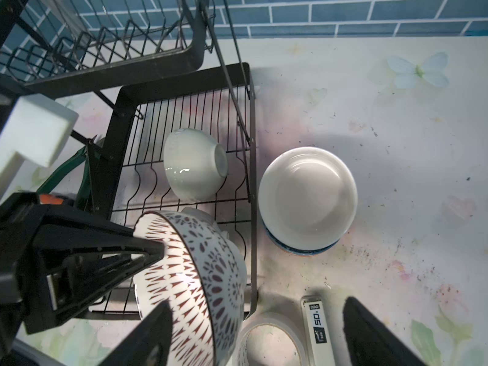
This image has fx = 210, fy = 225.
Input: Depth estimate for the pale green bowl at pixel [192, 165], please. Answer in cm.
Output: 29.1
Input: I need the distance between the fingertips and the dish rack at pixel [116, 148]. Answer in cm.
Output: 44.1
Input: How should I move, left or right, to get my gripper in line with the pale green bowl at pixel [192, 165]?
Output: left
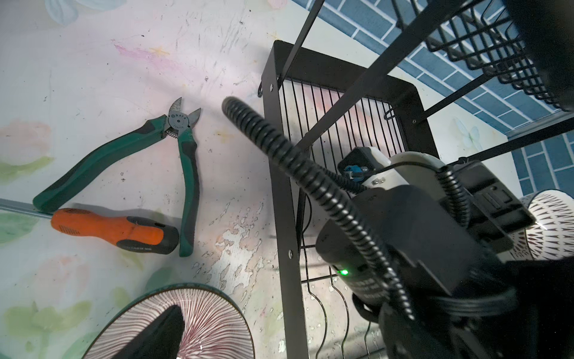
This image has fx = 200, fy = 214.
Input: Depth estimate for the brown-striped round bowl at pixel [211, 320], please. Answer in cm.
Output: 18.6
Input: How should I move, left or right, to get my gripper in line with the brown-striped round bowl at pixel [211, 320]?
Output: left
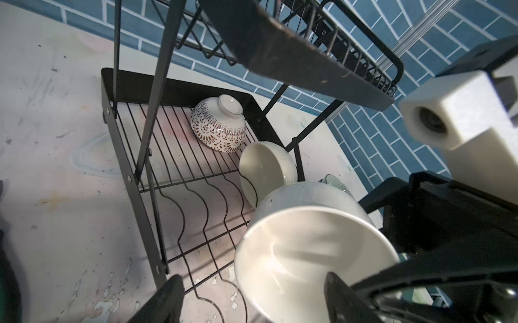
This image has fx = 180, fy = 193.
Input: Depth estimate for the cream bowl at pixel [266, 170], please. Answer in cm.
Output: 30.6
Input: How should I move, left or right, to get my gripper in line with the brown-patterned bowl at pixel [218, 125]?
Output: left
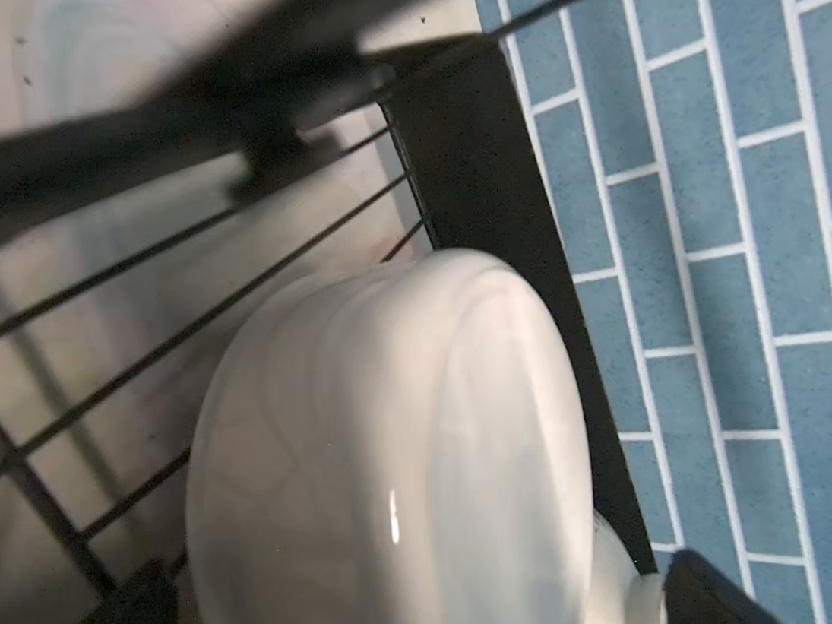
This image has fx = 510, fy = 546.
Input: Depth estimate for the plain white bowl at pixel [381, 467], please. Answer in cm.
Output: 8.7
